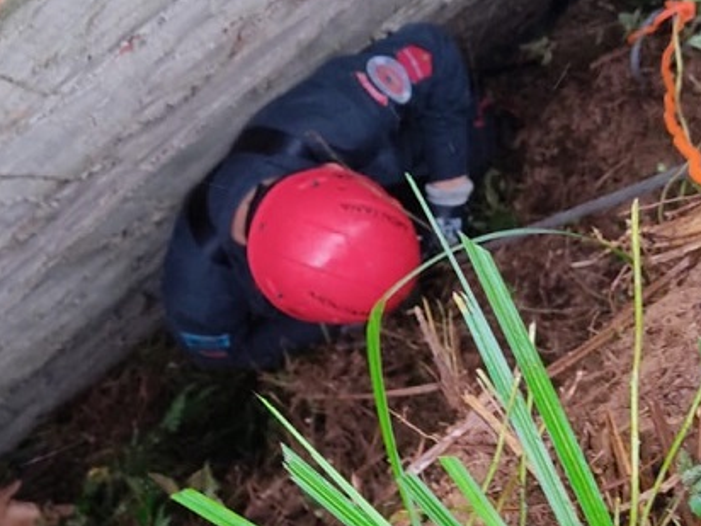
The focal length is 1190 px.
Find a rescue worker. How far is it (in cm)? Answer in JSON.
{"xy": [324, 201], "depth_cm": 171.1}
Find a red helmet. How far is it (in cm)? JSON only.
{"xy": [330, 245], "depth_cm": 168.5}
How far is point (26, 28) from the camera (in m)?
1.388
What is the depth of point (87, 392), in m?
2.189
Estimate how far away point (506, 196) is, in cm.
204.9
